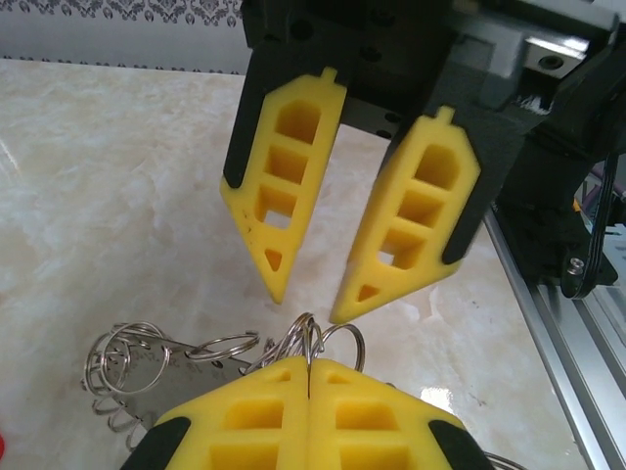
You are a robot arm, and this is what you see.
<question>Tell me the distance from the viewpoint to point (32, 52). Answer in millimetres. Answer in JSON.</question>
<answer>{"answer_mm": 593}</answer>
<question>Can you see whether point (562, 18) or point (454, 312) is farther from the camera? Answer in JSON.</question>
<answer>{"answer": "point (454, 312)"}</answer>
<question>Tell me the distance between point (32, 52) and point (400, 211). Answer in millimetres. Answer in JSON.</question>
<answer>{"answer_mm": 720}</answer>
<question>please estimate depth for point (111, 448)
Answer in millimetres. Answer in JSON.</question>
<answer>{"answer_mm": 196}</answer>
